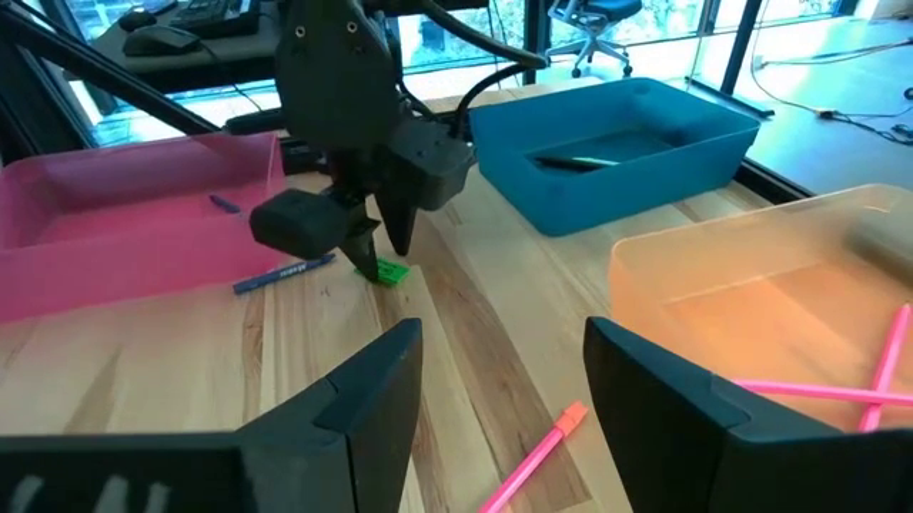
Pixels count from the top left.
Prompt: Which direction in the camera image, left or right, would you advise sending the gripper so it ends up nearer the pink stick located at x=892, y=337?
Response: Right.

Prompt: If the camera image were flipped horizontally, on which side of the pink stick located at x=892, y=337 would the green eraser located at x=391, y=271 appear, right or left?
Response: Right.

